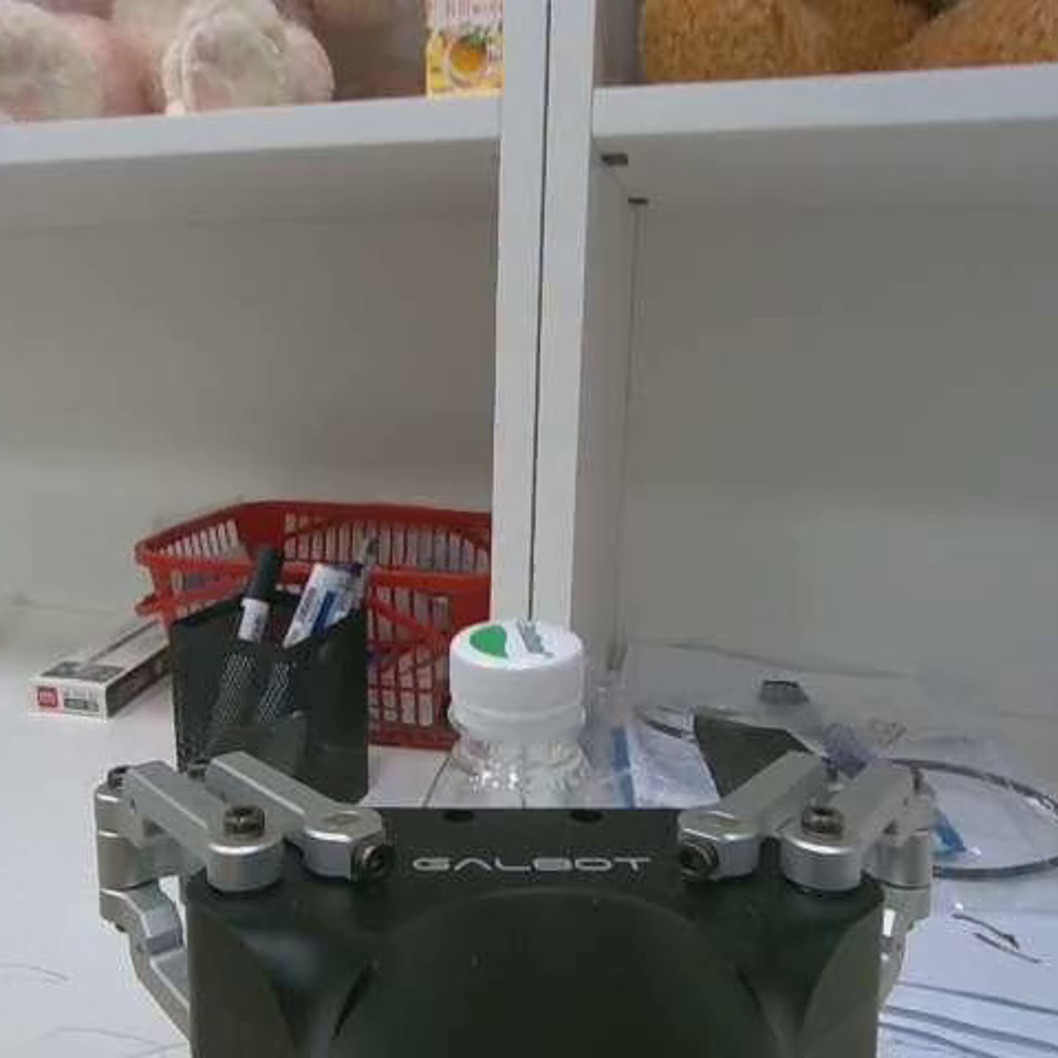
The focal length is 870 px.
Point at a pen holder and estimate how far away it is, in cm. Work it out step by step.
Location: (300, 684)
Edges: (175, 697), (366, 697)
Span in the image = 366 - 175 = 191 px
True span ≈ 9.6 cm
Distance from the camera = focal length * true span / span in the image = 870 * 9.6 / 191 = 43.7 cm
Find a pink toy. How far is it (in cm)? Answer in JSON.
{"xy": [51, 60], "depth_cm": 42.7}
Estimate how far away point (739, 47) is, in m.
0.339
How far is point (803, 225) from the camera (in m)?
0.546
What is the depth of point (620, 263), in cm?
49.1
